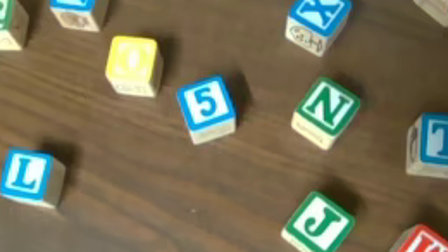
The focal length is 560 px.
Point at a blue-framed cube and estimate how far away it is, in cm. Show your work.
Pixel: (440, 145)
Endpoints: (441, 114), (441, 176)
Apparent size = 176 - 114 = 62 px
Actual size ≈ 3.7 cm
Distance = focal length · actual size / apparent size = 560 · 3.7 / 62 = 33.4 cm
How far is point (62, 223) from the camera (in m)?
0.377
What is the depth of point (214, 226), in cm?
36.1
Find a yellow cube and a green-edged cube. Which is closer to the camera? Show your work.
Yellow cube: pixel (135, 64), depth ≈ 36.5 cm
Green-edged cube: pixel (317, 226), depth ≈ 32.3 cm
Comparison: 32.3 < 36.5
Closer to the camera: green-edged cube
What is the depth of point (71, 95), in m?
0.398
